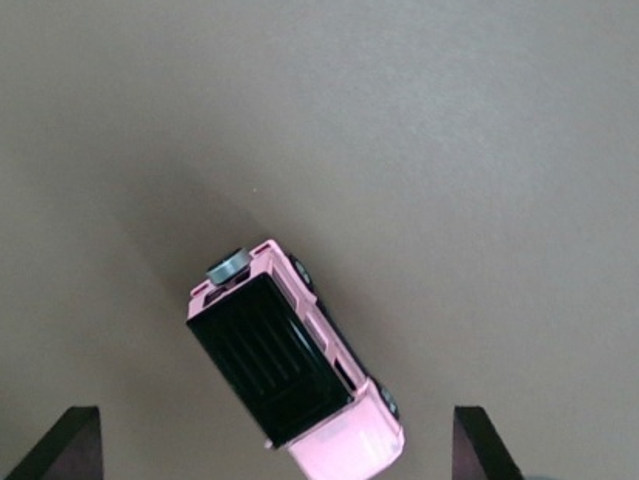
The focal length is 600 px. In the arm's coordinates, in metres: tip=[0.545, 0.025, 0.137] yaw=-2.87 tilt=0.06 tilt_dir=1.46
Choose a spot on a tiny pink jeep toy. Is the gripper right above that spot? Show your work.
Tiny pink jeep toy: at (257, 316)
Where the gripper would land: (297, 300)
Error right in the image ≈ -0.017 m
Error up in the image ≈ -0.005 m
Image right, in the arm's axes = (cos(yaw), sin(yaw)) = (cos(-2.87), sin(-2.87)) = (-0.963, -0.268)
Image up, in the arm's axes = (-sin(yaw), cos(yaw)) = (0.268, -0.963)
Move = error right × image right + error up × image up = -0.017 × (-0.963, -0.268) + (-0.005) × (0.268, -0.963) = (0.015, 0.009) m
New position = tip + move = (0.545, 0.025) + (0.015, 0.009) = (0.560, 0.034) m
Length of the move = √(0.015² + 0.009²) = 0.017 m
Lined up (within 0.02 m)? 0.017 < 0.02, so yes
